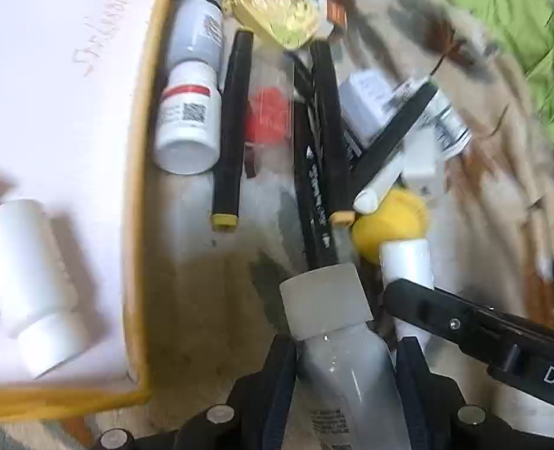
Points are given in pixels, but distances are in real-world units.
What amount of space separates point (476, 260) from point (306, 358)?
0.228m

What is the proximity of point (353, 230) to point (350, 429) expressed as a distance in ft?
0.447

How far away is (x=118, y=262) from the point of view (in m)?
0.153

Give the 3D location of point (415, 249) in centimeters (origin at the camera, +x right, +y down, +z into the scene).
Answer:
(6.7, 1.1, 16.7)

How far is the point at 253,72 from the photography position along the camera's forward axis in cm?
22.5

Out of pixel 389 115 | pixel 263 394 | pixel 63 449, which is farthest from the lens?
pixel 389 115

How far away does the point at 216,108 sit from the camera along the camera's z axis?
17.7 centimetres

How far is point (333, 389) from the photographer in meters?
0.104

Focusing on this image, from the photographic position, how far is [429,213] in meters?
0.270

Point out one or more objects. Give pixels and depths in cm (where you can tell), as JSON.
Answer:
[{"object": "grey bottle", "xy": [349, 388], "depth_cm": 10.3}, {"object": "yellow-rimmed tray", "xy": [102, 180], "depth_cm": 16.2}, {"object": "white bottle", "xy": [26, 277]}]

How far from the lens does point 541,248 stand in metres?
0.283

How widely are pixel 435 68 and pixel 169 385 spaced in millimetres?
391

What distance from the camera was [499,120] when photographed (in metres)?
0.332

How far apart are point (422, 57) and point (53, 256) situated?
388 millimetres

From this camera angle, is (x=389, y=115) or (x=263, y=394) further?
(x=389, y=115)

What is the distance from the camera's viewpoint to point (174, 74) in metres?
0.181

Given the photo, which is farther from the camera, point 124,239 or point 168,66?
point 168,66

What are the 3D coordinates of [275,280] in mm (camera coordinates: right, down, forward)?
(-1, 28, 189)
